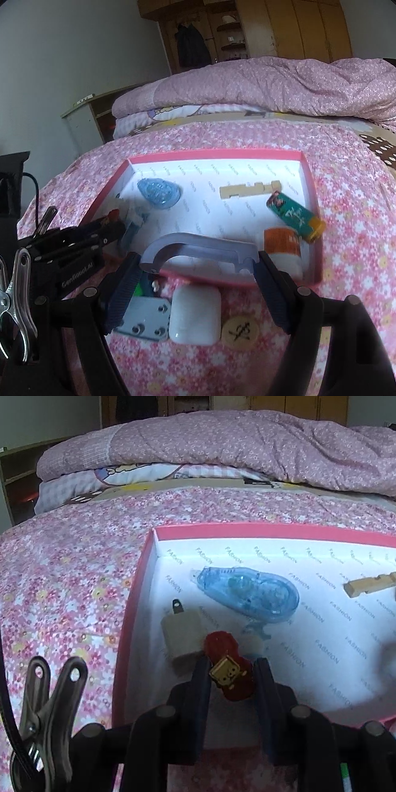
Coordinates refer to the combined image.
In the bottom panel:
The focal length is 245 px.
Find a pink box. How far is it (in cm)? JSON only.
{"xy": [136, 585], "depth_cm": 15.7}
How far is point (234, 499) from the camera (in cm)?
40.1
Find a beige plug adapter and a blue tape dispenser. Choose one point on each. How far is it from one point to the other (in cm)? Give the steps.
Beige plug adapter: pixel (182, 635), depth ≈ 13.6 cm
Blue tape dispenser: pixel (249, 593), depth ≈ 17.8 cm
Gap in the image plane ≈ 4.8 cm
Depth gap = 17.8 - 13.6 = 4.2 cm
Total distance = sqrt(gap in the image plane^2 + depth gap^2) = sqrt(4.8^2 + 4.2^2) = 6.4 cm
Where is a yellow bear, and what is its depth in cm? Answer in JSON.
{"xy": [230, 667], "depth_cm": 11.4}
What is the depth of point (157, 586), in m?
0.194
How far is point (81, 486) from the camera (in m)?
0.565
